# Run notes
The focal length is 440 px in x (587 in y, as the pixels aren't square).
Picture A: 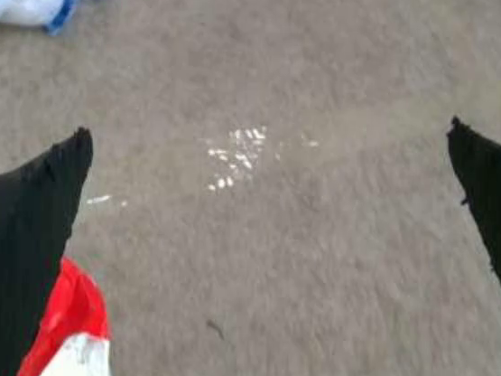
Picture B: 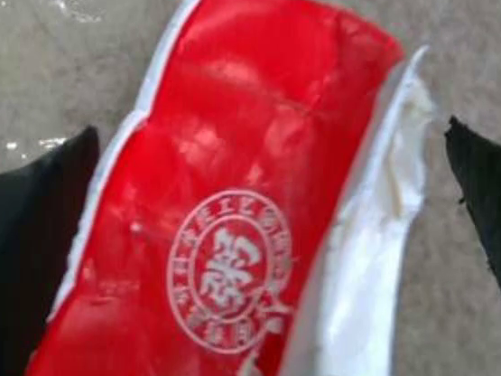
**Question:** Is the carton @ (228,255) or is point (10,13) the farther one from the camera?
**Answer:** point (10,13)

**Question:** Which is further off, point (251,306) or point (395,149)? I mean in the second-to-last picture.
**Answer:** Farther: point (395,149)

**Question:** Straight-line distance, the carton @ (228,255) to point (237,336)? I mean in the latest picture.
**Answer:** Just about 0.019 m.

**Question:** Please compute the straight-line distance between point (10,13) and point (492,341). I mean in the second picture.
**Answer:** Just about 0.209 m.

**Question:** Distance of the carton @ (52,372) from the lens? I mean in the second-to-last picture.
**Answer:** It's about 0.230 m away.

